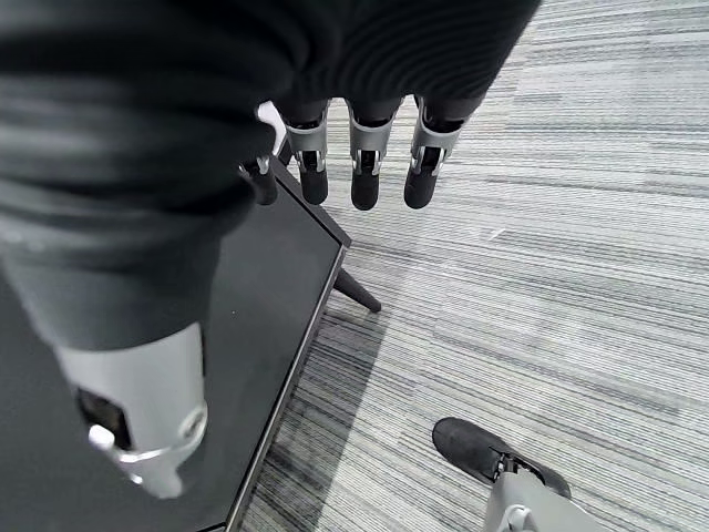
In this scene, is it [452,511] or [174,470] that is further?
[452,511]

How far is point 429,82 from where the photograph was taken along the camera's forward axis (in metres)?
0.083

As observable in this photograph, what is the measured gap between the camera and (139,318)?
0.064 m

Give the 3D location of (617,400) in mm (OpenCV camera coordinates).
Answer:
(377, 161, 468)

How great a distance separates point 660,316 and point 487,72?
1.906 ft

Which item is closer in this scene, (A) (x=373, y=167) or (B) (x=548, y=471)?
(A) (x=373, y=167)

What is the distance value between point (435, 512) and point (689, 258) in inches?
20.29

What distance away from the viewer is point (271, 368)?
0.400m

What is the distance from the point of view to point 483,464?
47.8cm

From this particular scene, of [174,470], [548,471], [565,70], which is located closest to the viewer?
[174,470]

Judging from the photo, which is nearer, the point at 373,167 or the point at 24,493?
the point at 373,167

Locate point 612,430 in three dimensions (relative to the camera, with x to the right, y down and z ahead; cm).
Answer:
(36.3, 19.8, 45.9)

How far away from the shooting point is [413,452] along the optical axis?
548 millimetres

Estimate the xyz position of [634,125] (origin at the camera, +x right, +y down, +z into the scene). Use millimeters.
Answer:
(497, -263, 579)

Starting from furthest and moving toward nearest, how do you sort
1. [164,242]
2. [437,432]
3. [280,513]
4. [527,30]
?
[527,30]
[280,513]
[437,432]
[164,242]

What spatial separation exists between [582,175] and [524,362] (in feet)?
1.104

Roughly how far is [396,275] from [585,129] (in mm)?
420

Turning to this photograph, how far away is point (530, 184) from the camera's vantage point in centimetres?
62.4

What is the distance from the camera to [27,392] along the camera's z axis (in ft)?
0.723

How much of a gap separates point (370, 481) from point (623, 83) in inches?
32.08

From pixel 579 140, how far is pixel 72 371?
0.771 meters

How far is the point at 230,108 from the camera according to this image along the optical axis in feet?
0.194

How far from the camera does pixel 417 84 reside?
0.272 ft
